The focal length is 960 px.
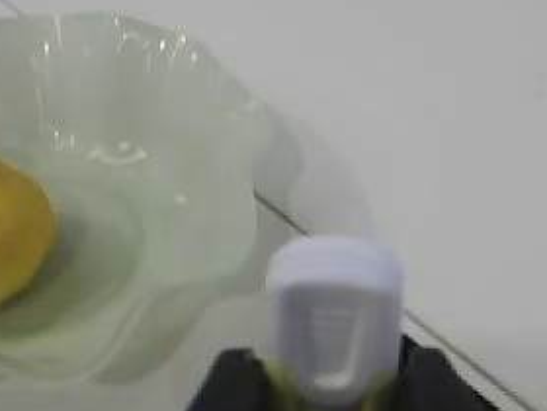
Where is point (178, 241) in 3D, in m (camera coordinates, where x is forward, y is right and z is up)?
(0.442, -0.043, -0.016)

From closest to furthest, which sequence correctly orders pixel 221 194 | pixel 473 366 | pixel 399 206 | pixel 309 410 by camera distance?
pixel 309 410
pixel 473 366
pixel 221 194
pixel 399 206

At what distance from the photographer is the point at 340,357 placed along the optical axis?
0.11 m

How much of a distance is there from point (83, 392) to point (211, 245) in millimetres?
79

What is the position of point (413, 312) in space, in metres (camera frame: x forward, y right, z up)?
(0.413, 0.060, -0.046)

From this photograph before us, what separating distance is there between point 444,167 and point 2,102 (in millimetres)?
223

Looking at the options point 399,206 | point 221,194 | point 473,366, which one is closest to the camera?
point 473,366

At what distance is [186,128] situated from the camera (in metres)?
0.46

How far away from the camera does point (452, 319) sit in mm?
409

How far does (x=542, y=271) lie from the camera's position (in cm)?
42.3

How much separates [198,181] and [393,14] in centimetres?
18.6

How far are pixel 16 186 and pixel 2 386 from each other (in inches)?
3.21

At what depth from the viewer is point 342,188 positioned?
0.47m

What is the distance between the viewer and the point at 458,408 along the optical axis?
3.88 inches

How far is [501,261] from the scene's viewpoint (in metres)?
0.43

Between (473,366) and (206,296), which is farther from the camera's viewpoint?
(206,296)

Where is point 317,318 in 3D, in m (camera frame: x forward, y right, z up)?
(0.105, 0.005, -0.012)

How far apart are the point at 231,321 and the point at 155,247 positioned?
0.184ft

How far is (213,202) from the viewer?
0.43 metres

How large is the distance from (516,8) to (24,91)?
28.4cm

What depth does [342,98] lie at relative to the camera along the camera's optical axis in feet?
1.69

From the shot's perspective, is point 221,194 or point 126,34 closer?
point 221,194
